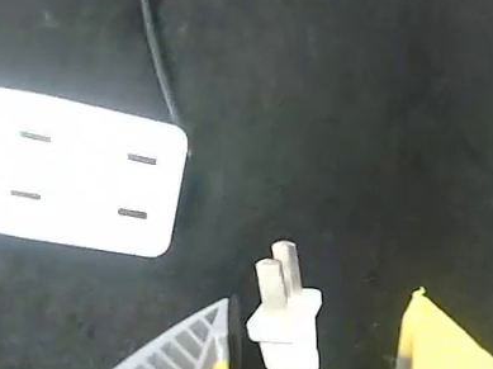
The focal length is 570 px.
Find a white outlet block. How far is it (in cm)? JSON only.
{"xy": [51, 185], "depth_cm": 12.1}
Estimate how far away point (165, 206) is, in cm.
12.8
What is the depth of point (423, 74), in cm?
17.1
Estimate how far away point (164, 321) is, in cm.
14.8
